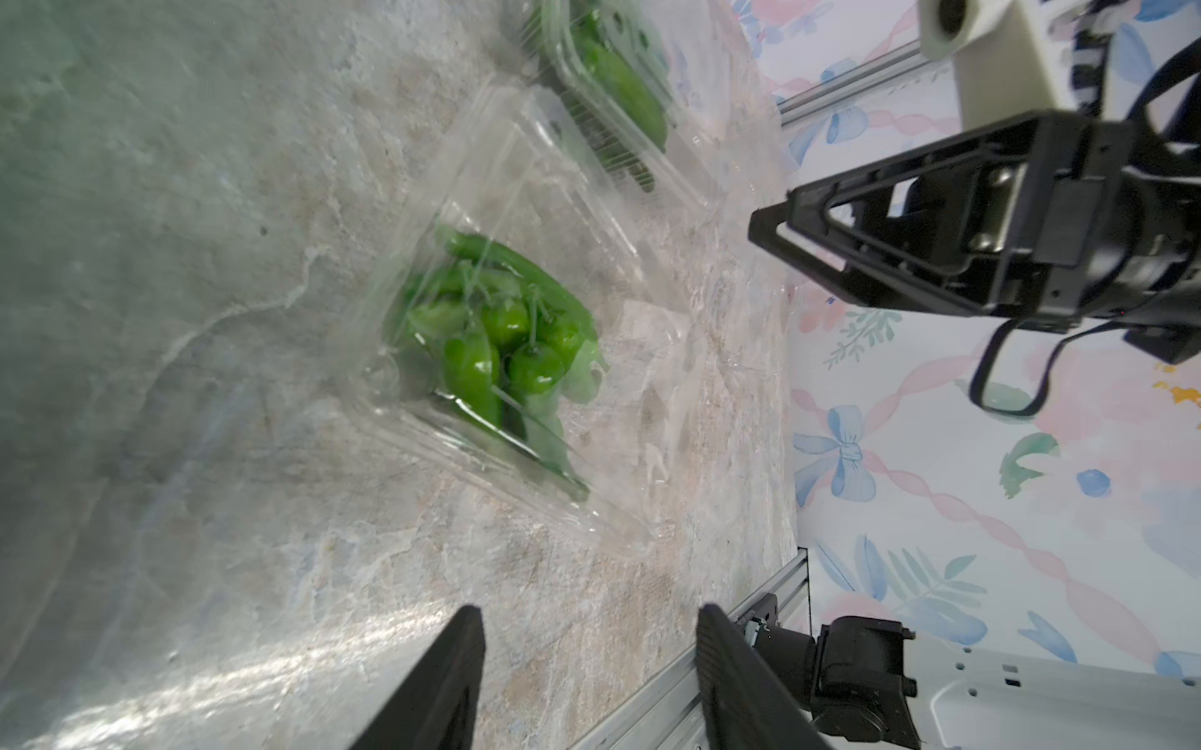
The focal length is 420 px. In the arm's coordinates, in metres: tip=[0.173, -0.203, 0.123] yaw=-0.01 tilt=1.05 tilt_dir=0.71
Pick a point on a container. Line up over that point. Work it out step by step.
Container: pixel (573, 451)
Spot straight below the gripper: (371, 551)
Offset right in the picture: about 0.115 m
Offset up in the picture: about 0.033 m
Picture right, in the arm's axes = (cos(yaw), sin(yaw)) = (cos(-0.01), sin(-0.01)) = (1.000, -0.010)
Picture up, in the arm's axes = (-sin(yaw), cos(yaw)) = (0.010, 1.000)
Move = offset right * picture right + offset up * picture up = 0.115 * (1.000, -0.010) + 0.033 * (0.010, 1.000) = (0.115, 0.032) m
Goal = tip + move = (0.173, -0.203) + (0.115, 0.032) = (0.288, -0.171) m
Length of the move = sqrt(0.115^2 + 0.032^2) = 0.119 m
Lined up already (within 0.02 m)? 0.119 >= 0.02, so no
